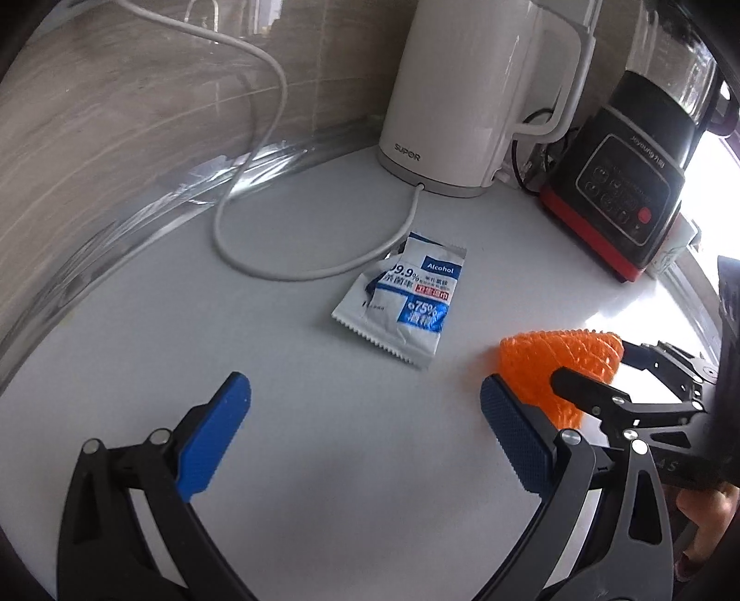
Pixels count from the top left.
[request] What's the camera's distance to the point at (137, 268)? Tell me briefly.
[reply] The point at (137, 268) appears at a camera distance of 17.9 centimetres.
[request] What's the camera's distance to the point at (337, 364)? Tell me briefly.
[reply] The point at (337, 364) appears at a camera distance of 16.5 centimetres.
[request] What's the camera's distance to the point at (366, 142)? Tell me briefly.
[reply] The point at (366, 142) appears at a camera distance of 33.2 centimetres.
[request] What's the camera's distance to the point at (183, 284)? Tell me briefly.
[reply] The point at (183, 284) appears at a camera distance of 17.9 centimetres.
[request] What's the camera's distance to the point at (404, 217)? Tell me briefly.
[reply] The point at (404, 217) appears at a camera distance of 25.3 centimetres.
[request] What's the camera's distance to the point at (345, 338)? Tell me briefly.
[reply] The point at (345, 338) appears at a camera distance of 17.6 centimetres.
